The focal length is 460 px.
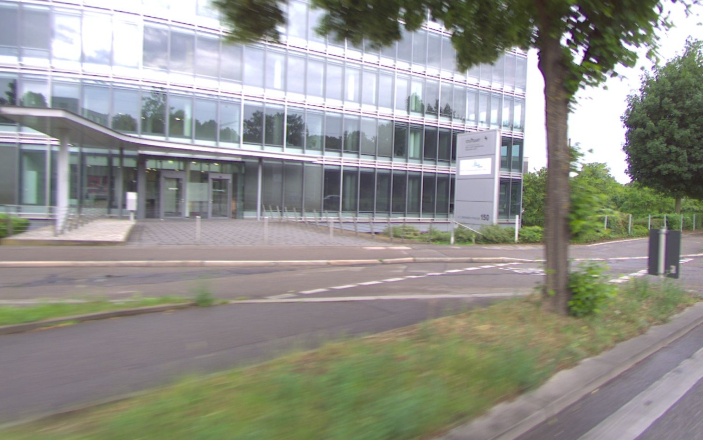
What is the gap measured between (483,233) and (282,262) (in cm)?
785

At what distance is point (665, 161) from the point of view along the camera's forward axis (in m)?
29.1

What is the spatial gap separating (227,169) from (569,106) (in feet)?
91.1

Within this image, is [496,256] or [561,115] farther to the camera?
[496,256]

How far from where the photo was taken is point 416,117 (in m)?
35.1

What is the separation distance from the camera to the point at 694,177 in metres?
28.9

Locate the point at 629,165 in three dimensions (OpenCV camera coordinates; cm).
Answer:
(1981, -377, 3240)

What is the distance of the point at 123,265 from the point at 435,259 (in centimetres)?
830

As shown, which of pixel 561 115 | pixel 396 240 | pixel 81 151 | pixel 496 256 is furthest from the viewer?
pixel 81 151

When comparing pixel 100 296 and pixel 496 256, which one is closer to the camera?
pixel 100 296

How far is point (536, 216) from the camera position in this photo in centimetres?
6473

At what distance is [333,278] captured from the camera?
982cm

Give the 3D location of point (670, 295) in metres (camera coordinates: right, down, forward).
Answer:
(4.39, 0.99, 6.28)

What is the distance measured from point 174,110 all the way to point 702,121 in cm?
3384

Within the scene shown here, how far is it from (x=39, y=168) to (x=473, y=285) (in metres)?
26.8

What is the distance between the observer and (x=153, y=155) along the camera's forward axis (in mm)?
26084

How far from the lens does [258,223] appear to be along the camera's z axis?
24066 mm

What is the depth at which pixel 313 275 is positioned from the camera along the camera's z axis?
1007cm

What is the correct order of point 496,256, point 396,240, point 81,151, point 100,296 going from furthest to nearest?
point 81,151, point 396,240, point 496,256, point 100,296

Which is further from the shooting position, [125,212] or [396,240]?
[125,212]

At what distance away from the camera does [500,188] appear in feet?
65.2

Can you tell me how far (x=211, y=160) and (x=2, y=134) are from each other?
34.2 ft

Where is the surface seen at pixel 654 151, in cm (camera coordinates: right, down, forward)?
(1982, -430, 2976)
